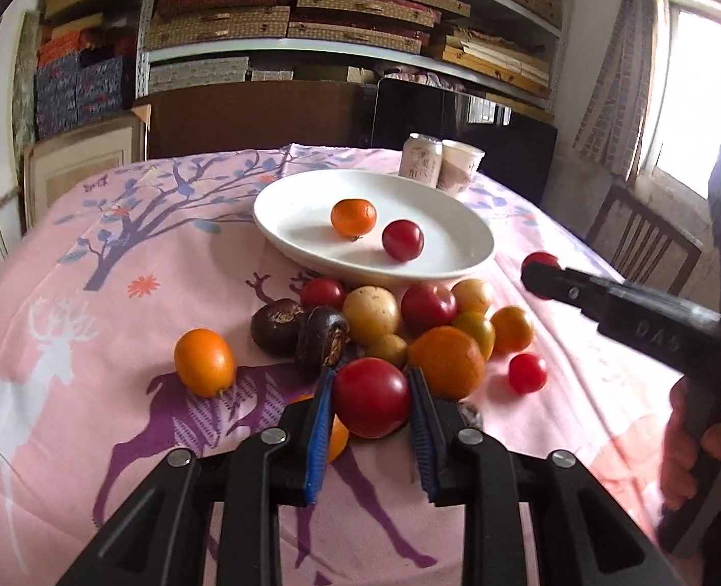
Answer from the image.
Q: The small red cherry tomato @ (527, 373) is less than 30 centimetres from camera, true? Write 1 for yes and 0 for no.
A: 1
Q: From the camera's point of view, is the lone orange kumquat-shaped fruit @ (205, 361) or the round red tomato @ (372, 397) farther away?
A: the lone orange kumquat-shaped fruit
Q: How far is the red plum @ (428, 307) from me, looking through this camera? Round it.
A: approximately 21 centimetres
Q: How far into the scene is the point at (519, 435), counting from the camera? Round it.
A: approximately 17 centimetres
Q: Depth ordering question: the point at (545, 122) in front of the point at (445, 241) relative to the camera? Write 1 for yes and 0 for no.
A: 0
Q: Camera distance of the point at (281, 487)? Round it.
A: approximately 6 centimetres
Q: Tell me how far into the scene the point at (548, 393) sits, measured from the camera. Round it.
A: approximately 19 centimetres
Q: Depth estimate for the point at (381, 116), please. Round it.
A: approximately 103 centimetres
